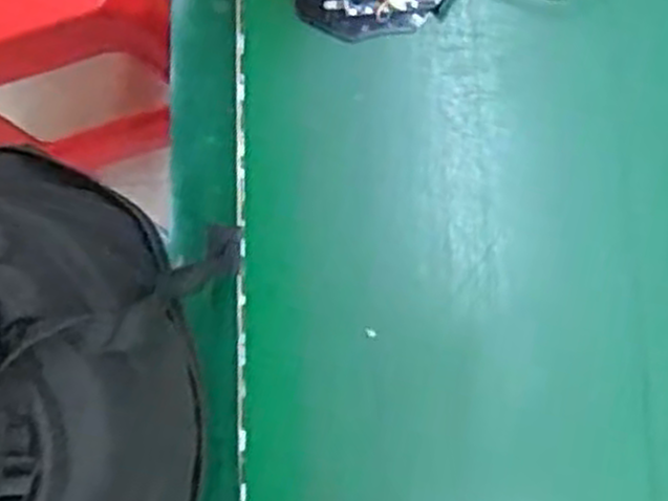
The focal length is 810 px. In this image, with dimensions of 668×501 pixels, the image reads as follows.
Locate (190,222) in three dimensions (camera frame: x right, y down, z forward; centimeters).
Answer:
(-9.8, -2.1, 60.7)

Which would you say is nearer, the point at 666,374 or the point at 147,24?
the point at 666,374

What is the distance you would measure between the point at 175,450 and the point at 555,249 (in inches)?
10.79

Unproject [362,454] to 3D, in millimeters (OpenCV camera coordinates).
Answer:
(22, 138, 578)

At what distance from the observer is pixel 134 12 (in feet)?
3.130

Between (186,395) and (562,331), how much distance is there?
0.818 ft

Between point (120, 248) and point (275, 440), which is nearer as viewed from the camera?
point (120, 248)

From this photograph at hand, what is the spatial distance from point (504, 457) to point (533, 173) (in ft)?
0.647

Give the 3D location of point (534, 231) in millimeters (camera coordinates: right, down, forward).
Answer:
(142, -13, 566)

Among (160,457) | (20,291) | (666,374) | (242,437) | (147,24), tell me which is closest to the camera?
(20,291)

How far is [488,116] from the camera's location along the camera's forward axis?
0.583 m

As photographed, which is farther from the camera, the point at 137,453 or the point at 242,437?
the point at 242,437

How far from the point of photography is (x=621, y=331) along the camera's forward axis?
1.804 ft

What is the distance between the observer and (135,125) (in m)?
1.189

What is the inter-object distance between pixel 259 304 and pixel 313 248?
5.4 cm

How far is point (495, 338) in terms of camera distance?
568mm

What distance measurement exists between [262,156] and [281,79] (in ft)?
0.198

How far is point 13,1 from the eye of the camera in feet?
2.988

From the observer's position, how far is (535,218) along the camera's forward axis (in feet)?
1.858

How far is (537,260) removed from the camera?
56.4cm

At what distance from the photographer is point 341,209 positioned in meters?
0.597

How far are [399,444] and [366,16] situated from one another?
30.8 centimetres

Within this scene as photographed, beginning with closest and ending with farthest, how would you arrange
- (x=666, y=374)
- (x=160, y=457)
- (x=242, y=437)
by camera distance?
(x=160, y=457) < (x=666, y=374) < (x=242, y=437)
